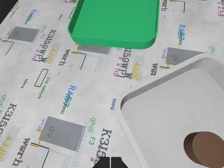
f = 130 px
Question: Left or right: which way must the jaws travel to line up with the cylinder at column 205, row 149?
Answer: Right.

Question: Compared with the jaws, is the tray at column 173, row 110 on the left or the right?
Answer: Right.

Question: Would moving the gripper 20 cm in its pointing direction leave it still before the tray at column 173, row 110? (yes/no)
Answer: No.

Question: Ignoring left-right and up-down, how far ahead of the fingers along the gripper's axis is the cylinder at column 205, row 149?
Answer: 5.0 cm.

